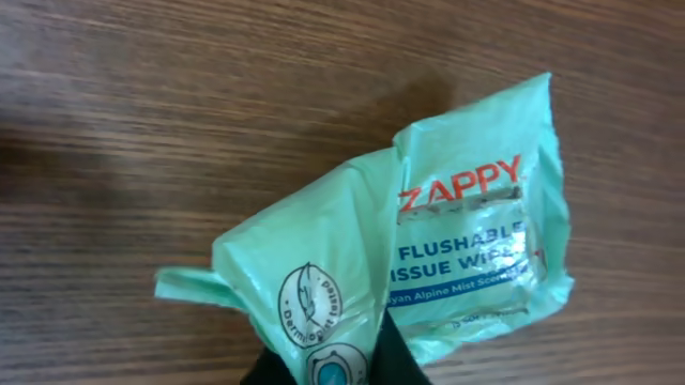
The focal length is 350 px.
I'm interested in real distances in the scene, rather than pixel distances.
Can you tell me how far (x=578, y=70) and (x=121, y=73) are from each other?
0.162 meters

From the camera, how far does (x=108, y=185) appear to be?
3.70 inches

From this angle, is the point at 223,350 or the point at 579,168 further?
the point at 579,168

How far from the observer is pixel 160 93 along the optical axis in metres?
0.096

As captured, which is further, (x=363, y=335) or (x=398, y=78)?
(x=398, y=78)

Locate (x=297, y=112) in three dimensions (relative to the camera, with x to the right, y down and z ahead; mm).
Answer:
(-13, -24, 107)

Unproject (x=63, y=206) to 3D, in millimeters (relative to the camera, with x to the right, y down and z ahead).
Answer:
(-73, 4, 91)

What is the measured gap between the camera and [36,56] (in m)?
0.088

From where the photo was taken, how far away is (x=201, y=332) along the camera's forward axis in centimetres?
10.3

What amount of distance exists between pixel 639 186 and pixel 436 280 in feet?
0.401

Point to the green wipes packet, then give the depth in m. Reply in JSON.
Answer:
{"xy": [460, 246], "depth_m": 0.097}

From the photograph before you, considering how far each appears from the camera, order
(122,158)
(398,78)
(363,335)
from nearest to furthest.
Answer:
(363,335) → (122,158) → (398,78)

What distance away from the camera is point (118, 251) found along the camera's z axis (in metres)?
0.095

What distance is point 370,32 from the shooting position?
0.113 meters

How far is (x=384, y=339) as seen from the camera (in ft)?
0.230

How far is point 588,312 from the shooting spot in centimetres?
14.7

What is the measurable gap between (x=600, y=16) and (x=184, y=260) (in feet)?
0.594

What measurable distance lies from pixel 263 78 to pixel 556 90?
4.42 inches
